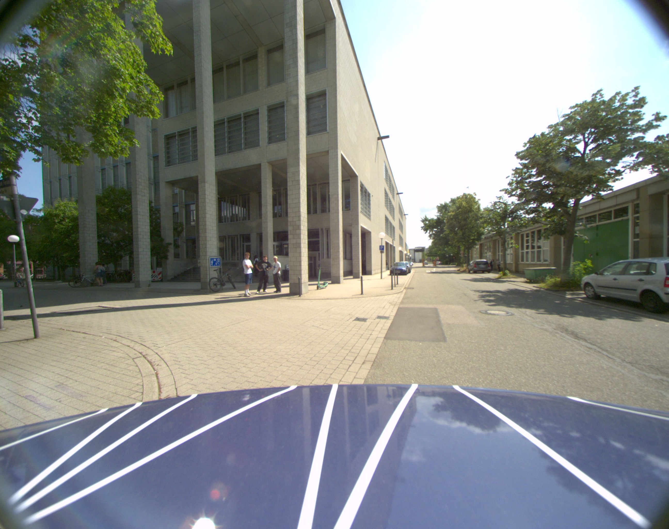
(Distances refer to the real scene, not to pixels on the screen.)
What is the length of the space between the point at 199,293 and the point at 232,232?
48.6 ft

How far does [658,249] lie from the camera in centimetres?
1036

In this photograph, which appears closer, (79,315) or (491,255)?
(79,315)

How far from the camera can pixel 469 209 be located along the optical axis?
32684mm

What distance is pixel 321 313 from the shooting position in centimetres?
777

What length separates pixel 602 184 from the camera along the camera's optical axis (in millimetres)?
9814

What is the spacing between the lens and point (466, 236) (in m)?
31.5

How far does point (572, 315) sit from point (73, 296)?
68.3 feet

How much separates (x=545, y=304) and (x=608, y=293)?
5.30 feet

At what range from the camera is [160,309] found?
813 centimetres

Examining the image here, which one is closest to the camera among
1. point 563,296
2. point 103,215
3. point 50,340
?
point 50,340

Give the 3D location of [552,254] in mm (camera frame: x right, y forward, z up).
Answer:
(16426, 17799, 974)

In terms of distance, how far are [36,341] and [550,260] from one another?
1031 inches

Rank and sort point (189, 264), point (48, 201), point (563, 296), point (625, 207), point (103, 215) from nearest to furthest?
1. point (563, 296)
2. point (625, 207)
3. point (103, 215)
4. point (189, 264)
5. point (48, 201)

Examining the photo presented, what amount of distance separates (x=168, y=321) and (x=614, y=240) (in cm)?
2096

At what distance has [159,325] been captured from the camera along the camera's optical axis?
599 cm

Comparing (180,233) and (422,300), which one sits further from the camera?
(180,233)

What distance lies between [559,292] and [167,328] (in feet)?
49.7

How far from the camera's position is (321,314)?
7.50 meters

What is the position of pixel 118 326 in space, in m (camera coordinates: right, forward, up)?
(-5.45, 5.90, -1.48)

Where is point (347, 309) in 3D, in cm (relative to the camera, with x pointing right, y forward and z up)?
(40, 837, -150)

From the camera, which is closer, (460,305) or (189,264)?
(460,305)

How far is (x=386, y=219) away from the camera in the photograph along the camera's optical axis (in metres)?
39.3
